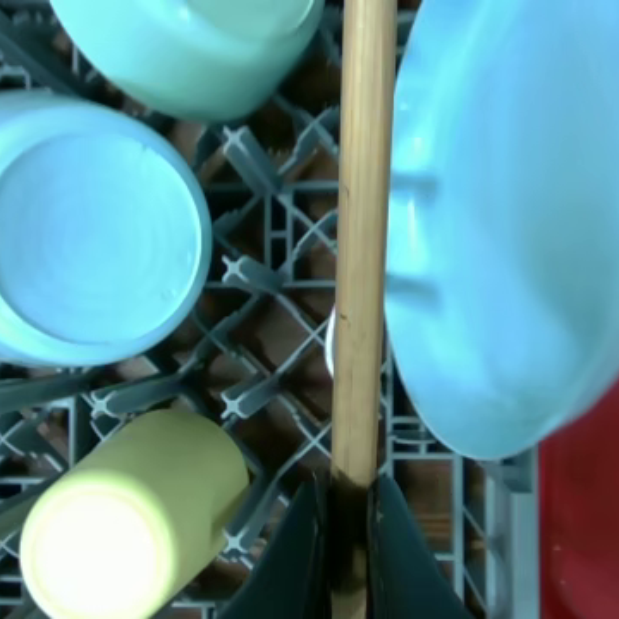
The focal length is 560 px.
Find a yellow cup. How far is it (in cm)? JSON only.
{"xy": [121, 539], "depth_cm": 18.8}
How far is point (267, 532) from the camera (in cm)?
29.8
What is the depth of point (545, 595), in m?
0.30
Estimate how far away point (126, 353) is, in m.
0.22
